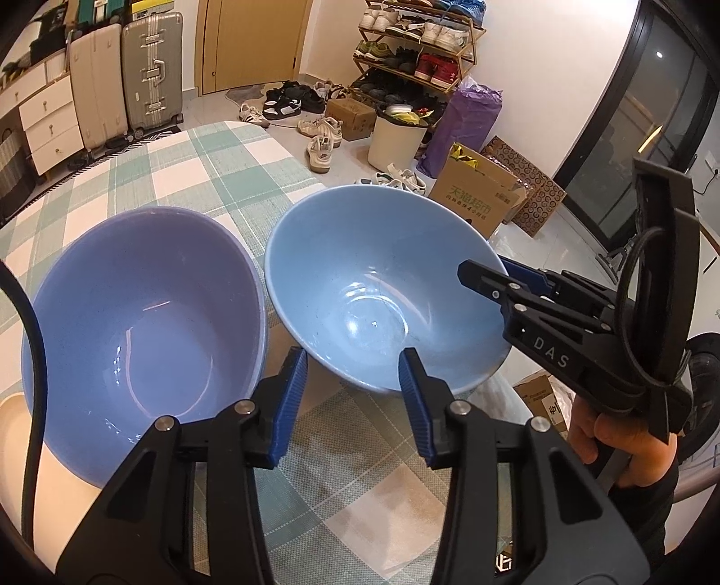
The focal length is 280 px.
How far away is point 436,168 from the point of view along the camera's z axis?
5.113 ft

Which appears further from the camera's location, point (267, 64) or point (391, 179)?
point (267, 64)

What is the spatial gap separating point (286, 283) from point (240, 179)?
25.7 cm

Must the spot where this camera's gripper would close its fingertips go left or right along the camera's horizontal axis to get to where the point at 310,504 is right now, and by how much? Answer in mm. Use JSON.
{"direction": "left", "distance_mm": 32}

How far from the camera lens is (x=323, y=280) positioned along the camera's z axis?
0.699 feet

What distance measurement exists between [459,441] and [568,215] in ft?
8.64

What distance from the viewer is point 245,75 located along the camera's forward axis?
1962 mm

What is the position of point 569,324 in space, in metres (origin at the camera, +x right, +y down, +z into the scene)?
(0.114, 0.022, 0.111)

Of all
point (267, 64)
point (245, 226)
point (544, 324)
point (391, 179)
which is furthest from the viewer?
point (267, 64)

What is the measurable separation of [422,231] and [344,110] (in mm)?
1682

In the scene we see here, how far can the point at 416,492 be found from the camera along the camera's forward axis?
6.89 inches

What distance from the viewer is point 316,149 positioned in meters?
1.41

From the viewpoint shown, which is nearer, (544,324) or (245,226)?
(544,324)

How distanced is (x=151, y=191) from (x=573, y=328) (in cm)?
46.2

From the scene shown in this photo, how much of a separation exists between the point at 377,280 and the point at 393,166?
4.439 ft

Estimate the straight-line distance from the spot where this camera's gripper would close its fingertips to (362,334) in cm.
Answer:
8.3

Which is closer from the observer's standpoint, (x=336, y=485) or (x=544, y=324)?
(x=544, y=324)

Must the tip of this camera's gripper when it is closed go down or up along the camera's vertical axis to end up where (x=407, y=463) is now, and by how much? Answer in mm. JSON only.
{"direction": "down", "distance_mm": 115}

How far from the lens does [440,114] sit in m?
1.39

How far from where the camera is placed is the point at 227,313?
18.3 centimetres

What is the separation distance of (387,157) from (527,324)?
1.47 metres

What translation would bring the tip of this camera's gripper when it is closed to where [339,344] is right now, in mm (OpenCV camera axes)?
(-9, 11, 68)

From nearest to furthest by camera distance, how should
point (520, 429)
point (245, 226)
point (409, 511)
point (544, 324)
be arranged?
point (520, 429), point (544, 324), point (409, 511), point (245, 226)

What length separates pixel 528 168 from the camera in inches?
53.26

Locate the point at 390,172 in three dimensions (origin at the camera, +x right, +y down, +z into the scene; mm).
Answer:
(202, -596, 1408)

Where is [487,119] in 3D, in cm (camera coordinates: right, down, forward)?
(76.7, -93.2, 124.3)

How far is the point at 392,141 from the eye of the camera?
131.9 centimetres
